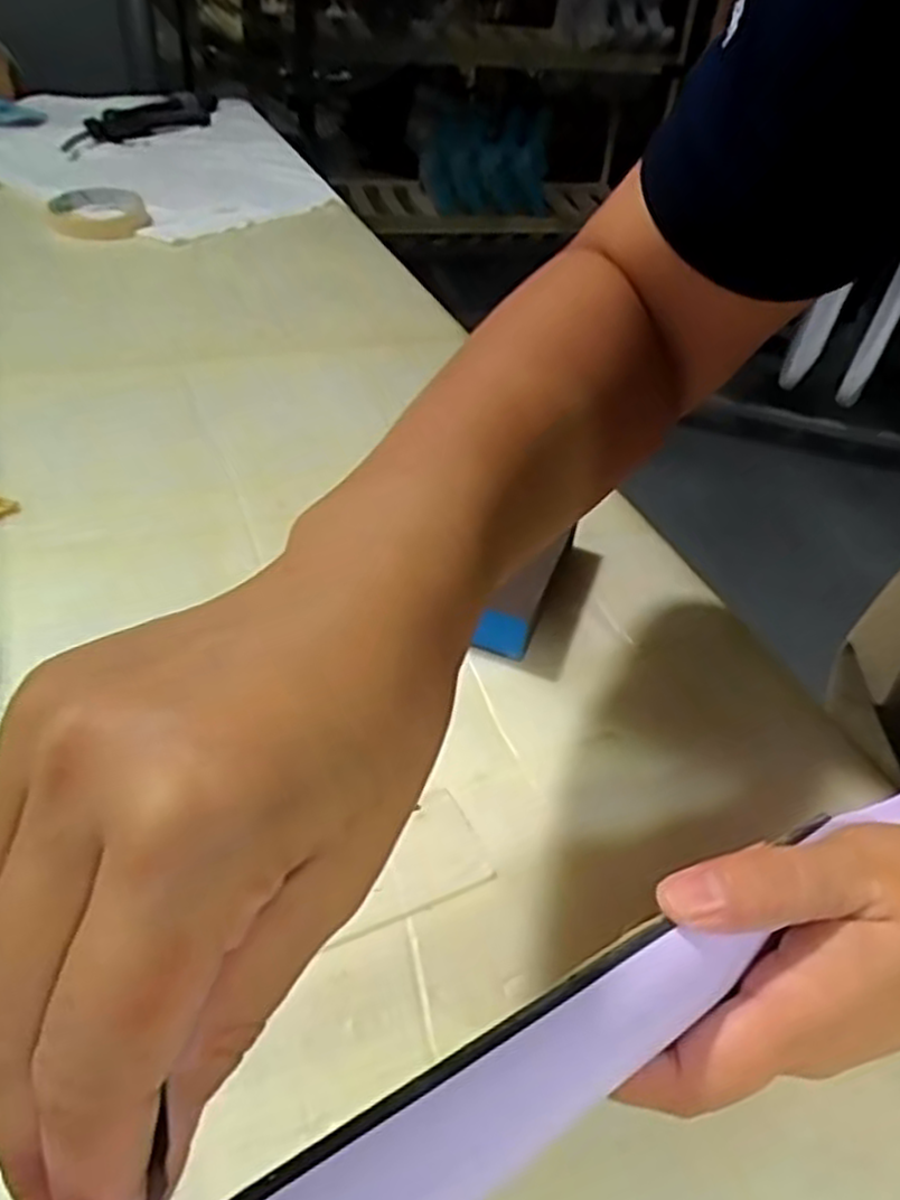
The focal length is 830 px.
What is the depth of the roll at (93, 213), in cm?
71.7
